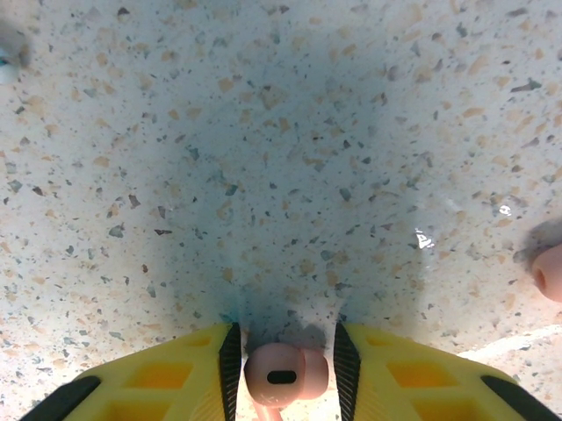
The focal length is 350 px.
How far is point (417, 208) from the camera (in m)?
0.08
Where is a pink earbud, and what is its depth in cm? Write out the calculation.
Location: (281, 373)
Opposite edges: (249, 391), (326, 364)
Apparent size = √((326 - 249)² + (391 - 364)²) = 82 px
True size ≈ 2.1 cm
Depth = focal length · true size / apparent size = 350 · 2.1 / 82 = 9.0 cm
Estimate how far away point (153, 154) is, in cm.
7.9
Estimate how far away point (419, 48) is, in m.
0.07
